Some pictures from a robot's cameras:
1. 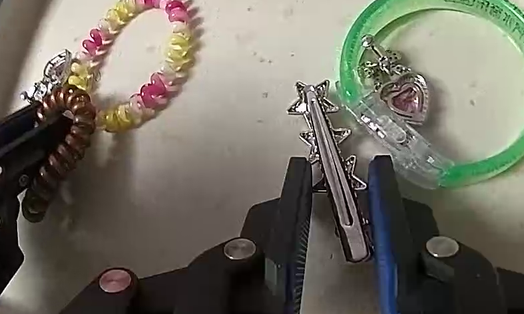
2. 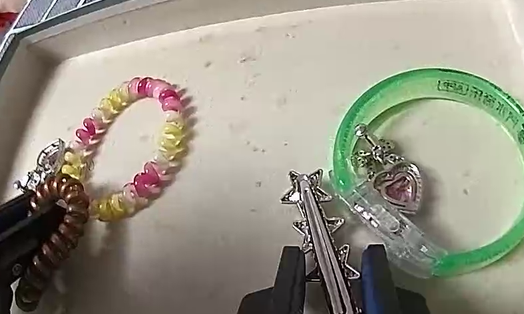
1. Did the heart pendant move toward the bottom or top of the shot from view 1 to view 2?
bottom
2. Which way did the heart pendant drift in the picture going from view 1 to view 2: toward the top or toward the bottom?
toward the bottom
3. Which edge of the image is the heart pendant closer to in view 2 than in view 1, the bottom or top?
bottom
